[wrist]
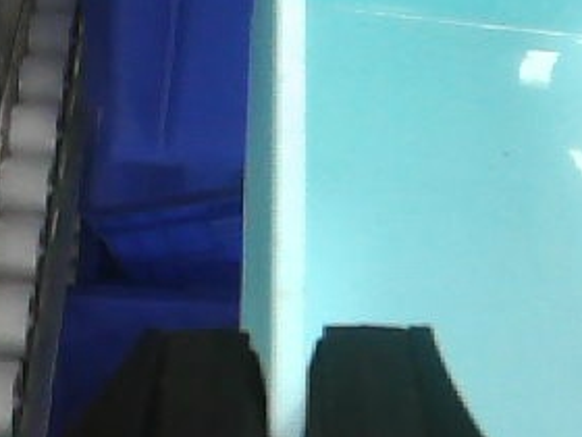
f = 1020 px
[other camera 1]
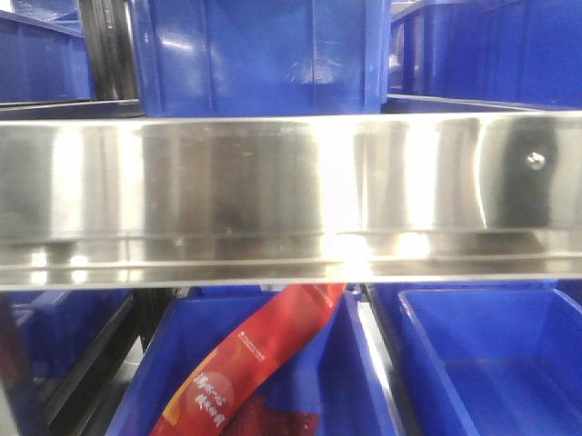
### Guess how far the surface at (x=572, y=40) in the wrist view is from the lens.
~26 centimetres

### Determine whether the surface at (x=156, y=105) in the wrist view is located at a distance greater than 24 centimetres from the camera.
yes

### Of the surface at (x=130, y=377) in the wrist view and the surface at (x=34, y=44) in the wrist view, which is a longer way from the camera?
the surface at (x=34, y=44) in the wrist view

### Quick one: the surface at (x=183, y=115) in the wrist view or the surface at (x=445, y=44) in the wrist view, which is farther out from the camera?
the surface at (x=183, y=115) in the wrist view

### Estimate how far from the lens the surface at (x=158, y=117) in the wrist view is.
~49 centimetres

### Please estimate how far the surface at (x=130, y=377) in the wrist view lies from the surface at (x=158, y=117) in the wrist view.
~40 centimetres

